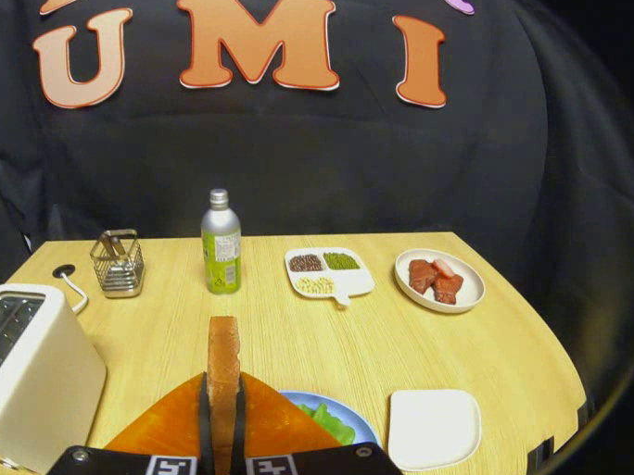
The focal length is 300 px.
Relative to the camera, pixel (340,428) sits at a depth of 26.9 centimetres.
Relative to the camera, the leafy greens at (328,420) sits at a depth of 27.6 centimetres.
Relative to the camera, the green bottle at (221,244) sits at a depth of 44.3 centimetres.
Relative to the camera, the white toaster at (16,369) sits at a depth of 11.8 centimetres.
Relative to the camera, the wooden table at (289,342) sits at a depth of 41.7 centimetres.
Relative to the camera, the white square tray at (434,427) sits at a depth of 29.2 centimetres.
